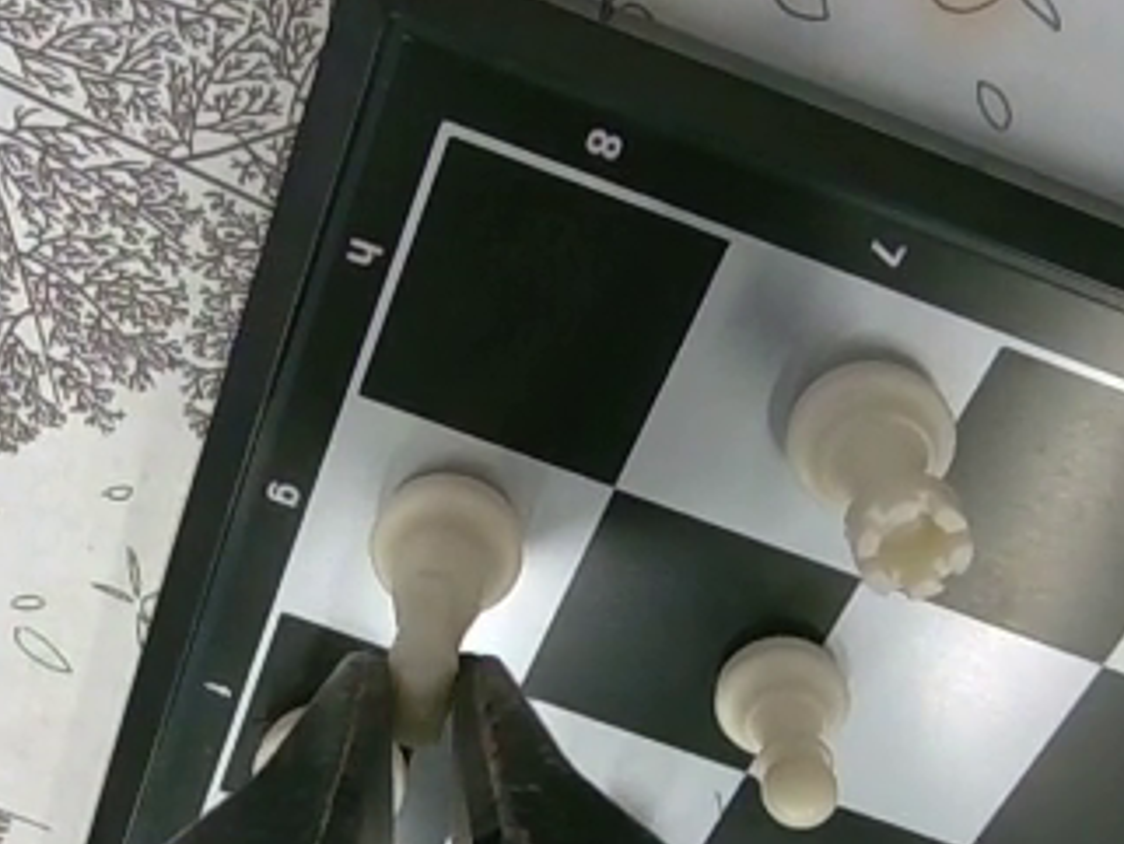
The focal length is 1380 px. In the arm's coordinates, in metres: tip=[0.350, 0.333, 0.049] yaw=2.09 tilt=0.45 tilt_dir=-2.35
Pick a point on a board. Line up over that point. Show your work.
Board: pixel (569, 253)
Going straight down, the gripper lands at: (414, 694)
Offset right in the picture ≈ 0.015 m
Offset up in the picture ≈ 0.044 m
Picture right, in the arm's axes = (cos(yaw), sin(yaw)) = (cos(2.09), sin(2.09)) = (-0.496, 0.868)
Picture up, in the arm's axes = (-sin(yaw), cos(yaw)) = (-0.868, -0.496)
Move = offset right × picture right + offset up × picture up = 0.015 × (-0.496, 0.868) + 0.044 × (-0.868, -0.496) = (-0.046, -0.009) m
Target = tip + move = (0.350, 0.333) + (-0.046, -0.009) = (0.304, 0.324) m
Length of the move = √((-0.046)² + (-0.009)²) = 0.047 m
Already lined up (within 0.02 m)? 0.047 ≥ 0.02, so no
